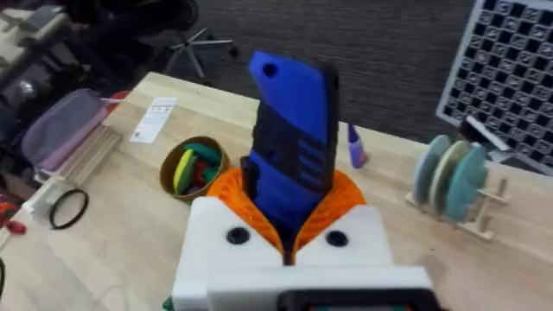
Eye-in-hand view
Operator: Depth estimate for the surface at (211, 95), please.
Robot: Somewhere near 87.0 centimetres.
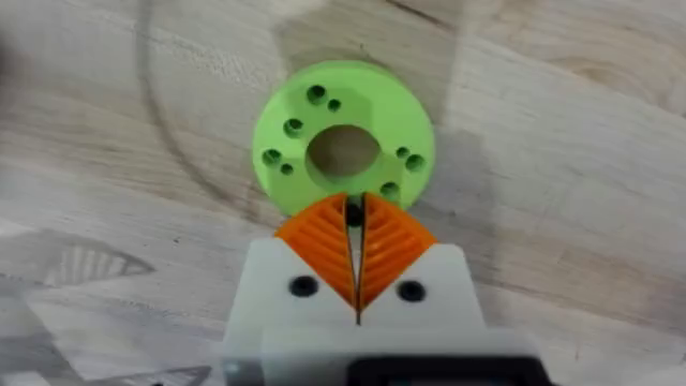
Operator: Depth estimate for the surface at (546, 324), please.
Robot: Somewhere near 28.5 centimetres.
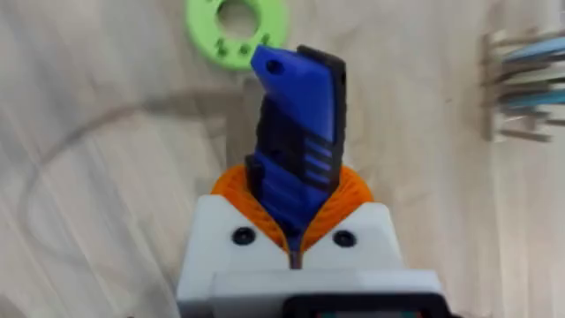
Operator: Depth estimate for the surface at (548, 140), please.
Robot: Somewhere near 41.7 centimetres.
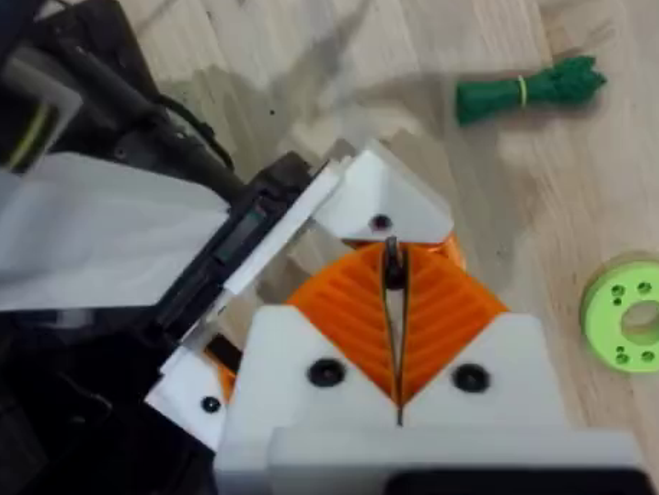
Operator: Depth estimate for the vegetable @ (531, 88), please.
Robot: Somewhere near 34.9 centimetres.
